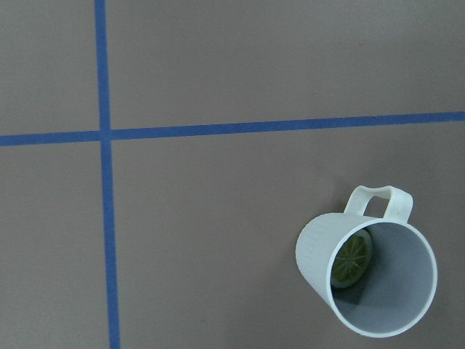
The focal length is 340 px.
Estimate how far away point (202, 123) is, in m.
0.325
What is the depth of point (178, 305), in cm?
31.9
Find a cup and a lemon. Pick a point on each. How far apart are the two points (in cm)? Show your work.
Cup: pixel (393, 294), depth ≈ 27.7 cm
Lemon: pixel (352, 258), depth ≈ 32.0 cm
Gap across the image ≈ 2.7 cm
Depth gap = 32.0 - 27.7 = 4.3 cm
Total distance = √(gap across the image² + depth gap²) = √(2.7² + 4.3²) = 5.1 cm
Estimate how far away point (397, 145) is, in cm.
34.1
